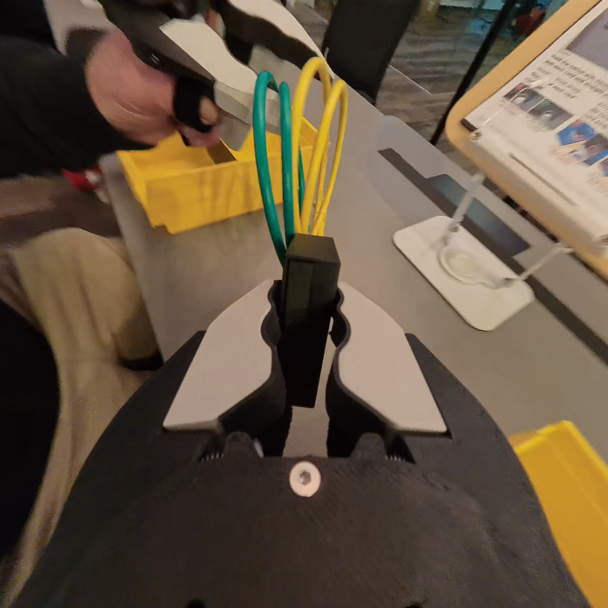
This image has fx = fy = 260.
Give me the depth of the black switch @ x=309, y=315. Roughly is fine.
About 0.11 metres.

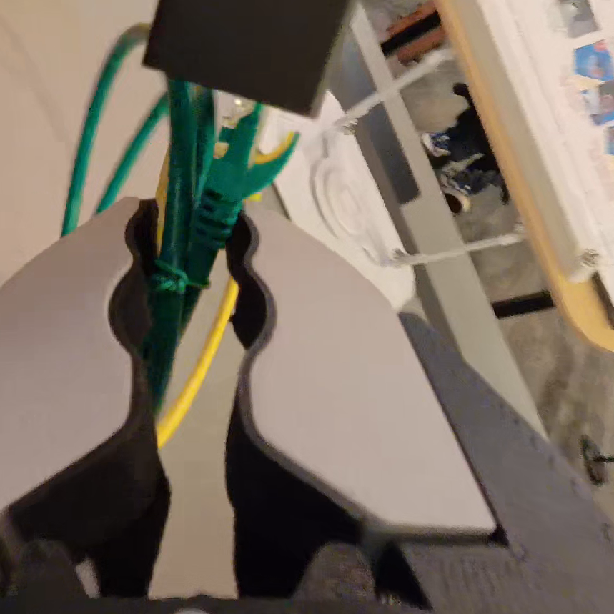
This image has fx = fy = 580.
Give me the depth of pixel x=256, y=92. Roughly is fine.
About 0.08 metres.

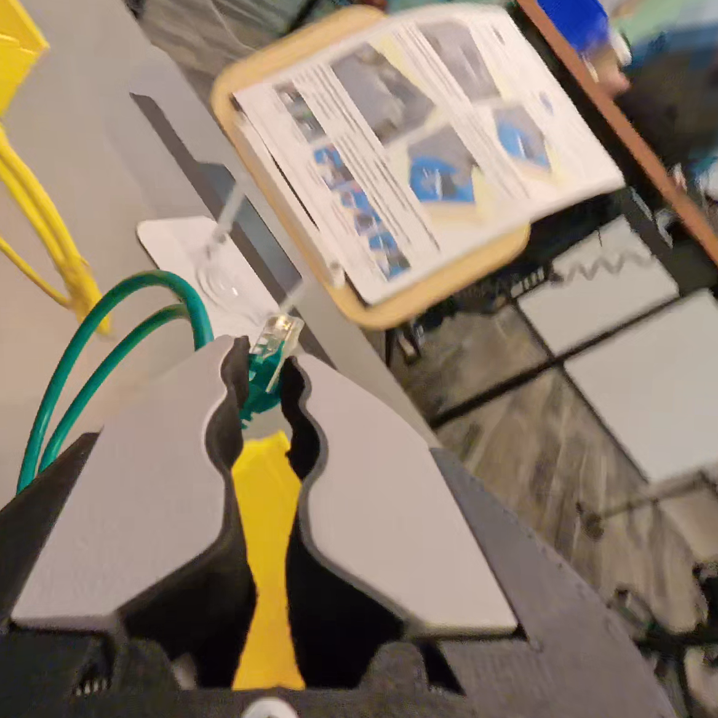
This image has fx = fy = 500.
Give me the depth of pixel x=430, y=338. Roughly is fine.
About 3.06 metres.

